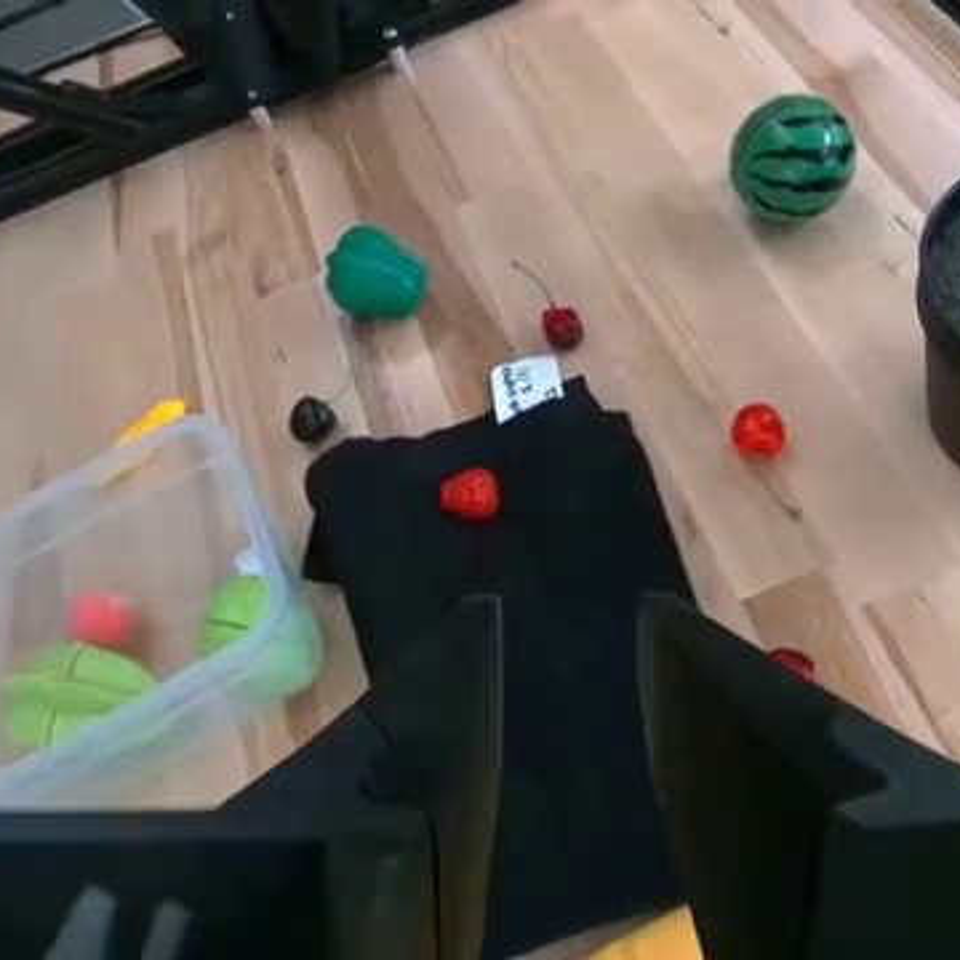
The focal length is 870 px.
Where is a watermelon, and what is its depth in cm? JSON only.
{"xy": [793, 145], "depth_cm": 42.0}
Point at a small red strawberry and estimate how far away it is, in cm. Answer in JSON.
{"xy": [473, 484], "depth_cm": 40.2}
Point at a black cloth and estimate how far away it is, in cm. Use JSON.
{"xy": [574, 550], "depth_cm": 38.6}
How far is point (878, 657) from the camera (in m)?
0.346
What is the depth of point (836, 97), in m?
0.506
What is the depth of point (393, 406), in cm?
46.4
